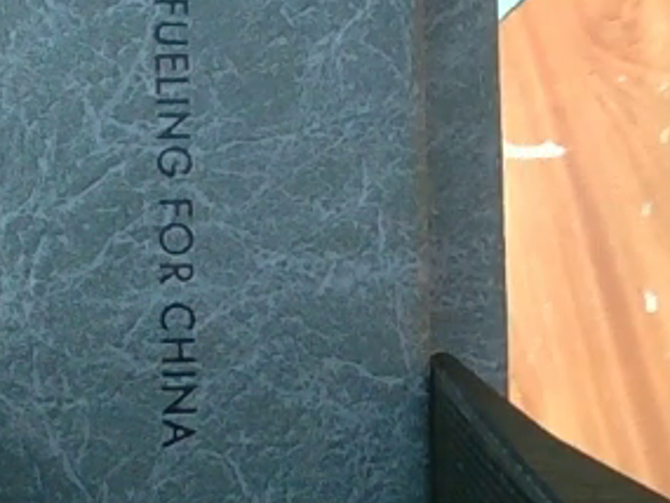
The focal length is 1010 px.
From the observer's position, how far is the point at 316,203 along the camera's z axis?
0.444ft

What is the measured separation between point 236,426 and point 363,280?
0.03 metres

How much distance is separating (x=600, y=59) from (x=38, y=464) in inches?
9.38

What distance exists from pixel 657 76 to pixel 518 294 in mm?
84

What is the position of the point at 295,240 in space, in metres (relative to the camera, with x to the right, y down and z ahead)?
(-0.006, -0.001, 0.135)

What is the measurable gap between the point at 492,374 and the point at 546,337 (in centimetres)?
18.4

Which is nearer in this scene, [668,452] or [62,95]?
[62,95]

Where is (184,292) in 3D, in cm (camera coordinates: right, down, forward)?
(-2.0, 0.5, 13.2)

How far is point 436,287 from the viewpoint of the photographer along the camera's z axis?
0.495 ft

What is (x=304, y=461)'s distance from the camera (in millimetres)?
133

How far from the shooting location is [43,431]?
128mm

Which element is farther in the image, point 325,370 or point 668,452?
point 668,452

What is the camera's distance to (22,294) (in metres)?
0.13

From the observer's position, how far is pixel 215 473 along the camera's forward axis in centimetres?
13.1

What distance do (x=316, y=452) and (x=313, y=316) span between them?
1.8 centimetres

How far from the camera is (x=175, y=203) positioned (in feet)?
0.43

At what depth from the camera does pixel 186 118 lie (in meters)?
0.13

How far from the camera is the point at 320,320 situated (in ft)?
0.44

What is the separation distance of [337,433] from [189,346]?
0.02 metres

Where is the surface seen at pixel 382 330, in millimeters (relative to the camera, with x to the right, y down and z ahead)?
(6, 10, 135)

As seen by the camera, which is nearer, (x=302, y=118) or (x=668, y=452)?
(x=302, y=118)
